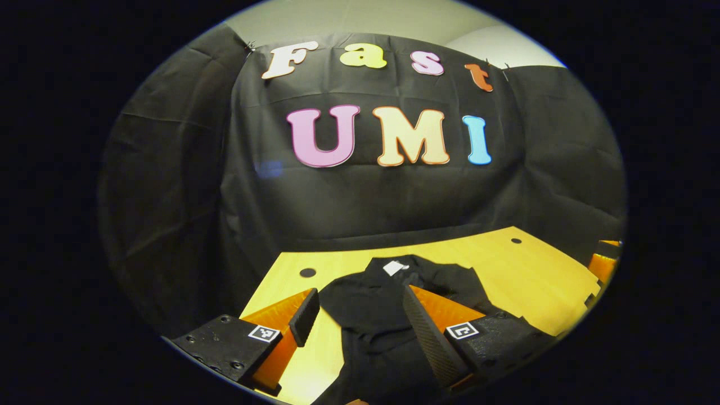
**Estimate how far from the lens the spot at pixel [452, 251] is. Reply in plain English.**
From where the picture was taken, the spot at pixel [452, 251] is about 54.5 centimetres away.

**Are the camera and the white tag seen at [394, 266] separated by more than 40 centimetres? Yes or no?**
yes

**Report the depth value at the black garment seen at [388, 306]. Reply in plain English.**
The black garment seen at [388, 306] sits 32.8 centimetres from the camera.

**Say the depth of the spot at pixel [251, 167]. Reply in plain English.**
From where the picture was taken, the spot at pixel [251, 167] is about 69.3 centimetres away.

**Please tell me the depth of the spot at pixel [335, 322] as seen from the camera. Reply in plain English.**
From the lens, the spot at pixel [335, 322] is about 29.3 centimetres away.

**Given 40 centimetres, is the spot at pixel [232, 109] nearer the camera than that? Yes or no?**
no

